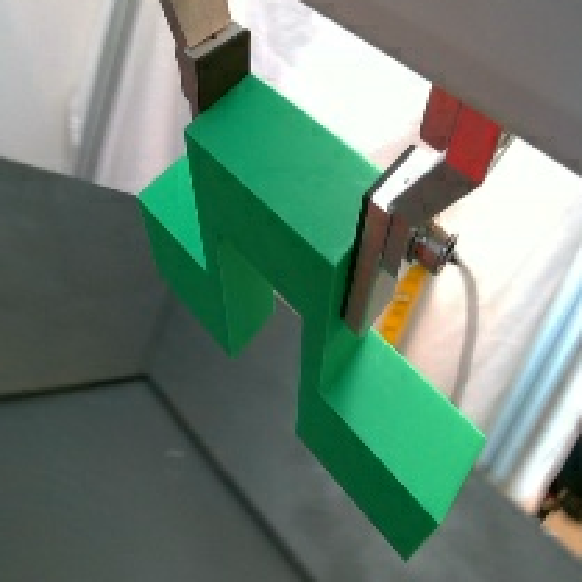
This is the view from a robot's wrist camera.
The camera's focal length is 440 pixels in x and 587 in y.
[INFO] pixel <360, 522> z distance from camera: 49.6 centimeters.
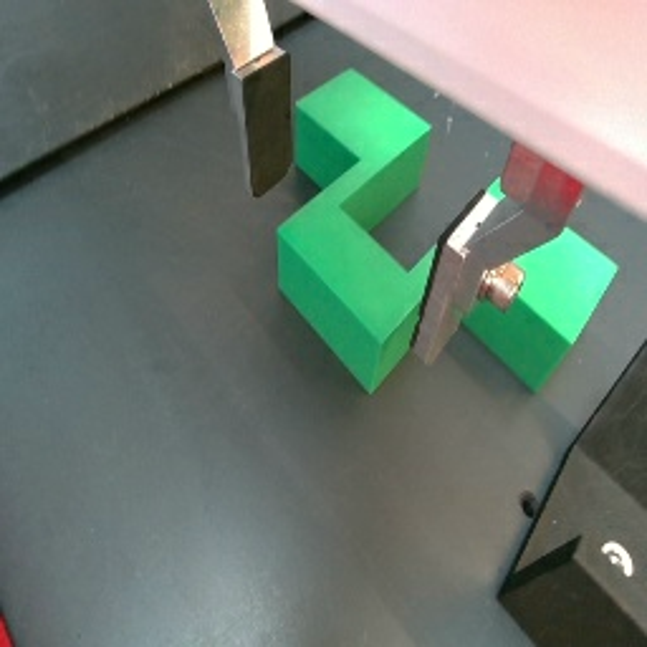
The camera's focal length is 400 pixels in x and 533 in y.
[INFO] pixel <534, 483> z distance from camera: 15.6 centimeters.
